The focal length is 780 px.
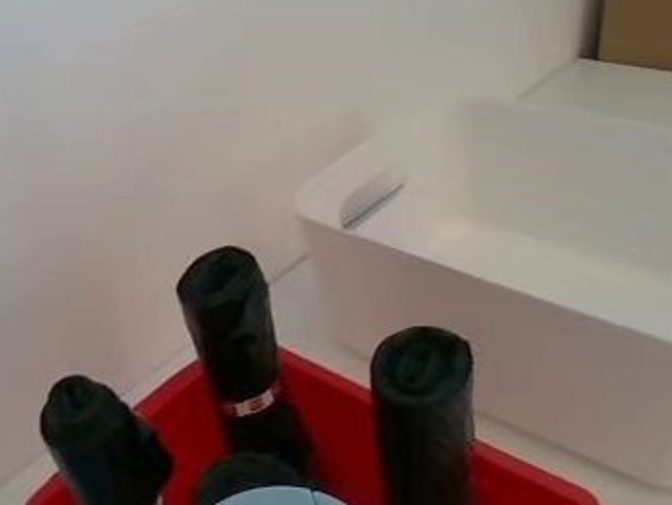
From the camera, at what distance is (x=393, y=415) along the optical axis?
0.303 metres

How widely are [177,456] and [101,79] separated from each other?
234 millimetres

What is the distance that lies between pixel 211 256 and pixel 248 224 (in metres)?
0.217

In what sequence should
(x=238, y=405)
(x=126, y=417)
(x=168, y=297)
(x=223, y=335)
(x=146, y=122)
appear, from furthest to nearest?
(x=168, y=297) → (x=146, y=122) → (x=238, y=405) → (x=223, y=335) → (x=126, y=417)

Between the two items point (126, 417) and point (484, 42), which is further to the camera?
point (484, 42)

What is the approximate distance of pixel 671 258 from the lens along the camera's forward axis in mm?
570

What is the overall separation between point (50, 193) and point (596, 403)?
336 millimetres

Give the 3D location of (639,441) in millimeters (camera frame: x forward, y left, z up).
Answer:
(421, -159, -100)

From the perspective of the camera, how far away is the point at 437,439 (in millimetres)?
308

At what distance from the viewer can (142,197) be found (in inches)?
20.30

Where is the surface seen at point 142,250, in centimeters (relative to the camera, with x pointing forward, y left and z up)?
(52.9, 13.5, 0.1)

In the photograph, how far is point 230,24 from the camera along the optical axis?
1.748 ft

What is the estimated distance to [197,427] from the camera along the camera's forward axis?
0.466m

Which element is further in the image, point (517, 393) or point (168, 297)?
point (168, 297)

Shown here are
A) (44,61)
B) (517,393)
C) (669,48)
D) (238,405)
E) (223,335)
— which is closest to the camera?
(223,335)

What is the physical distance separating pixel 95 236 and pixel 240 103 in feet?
0.477

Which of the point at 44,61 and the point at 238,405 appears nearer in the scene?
the point at 238,405

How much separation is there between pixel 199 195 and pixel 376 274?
15.0 centimetres

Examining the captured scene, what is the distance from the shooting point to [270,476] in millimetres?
270

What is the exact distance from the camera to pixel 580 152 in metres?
0.576

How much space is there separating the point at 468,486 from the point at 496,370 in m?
0.133

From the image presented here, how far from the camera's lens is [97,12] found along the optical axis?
0.451 m

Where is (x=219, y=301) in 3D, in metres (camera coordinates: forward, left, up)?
(0.363, 0.056, -0.023)
